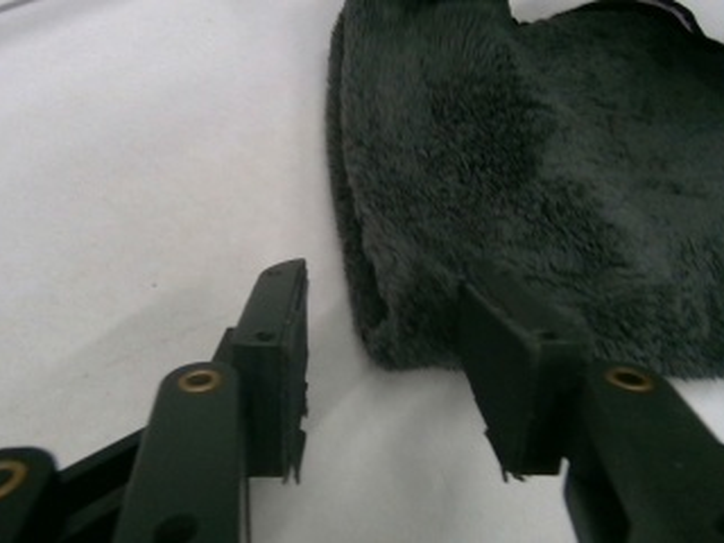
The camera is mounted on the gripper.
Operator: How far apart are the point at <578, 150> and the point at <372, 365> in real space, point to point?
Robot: ~9.1 centimeters
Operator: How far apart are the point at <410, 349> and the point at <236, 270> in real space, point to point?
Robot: ~5.4 centimeters
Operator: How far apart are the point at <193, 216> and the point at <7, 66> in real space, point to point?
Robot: ~8.1 centimeters
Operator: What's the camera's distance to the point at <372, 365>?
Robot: It's roughly 13.0 centimeters from the lens.
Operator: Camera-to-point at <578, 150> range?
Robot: 15.3 centimeters.
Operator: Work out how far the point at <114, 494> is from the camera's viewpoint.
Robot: It's about 6.3 centimeters away.
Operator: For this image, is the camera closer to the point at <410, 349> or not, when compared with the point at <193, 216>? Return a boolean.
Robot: True
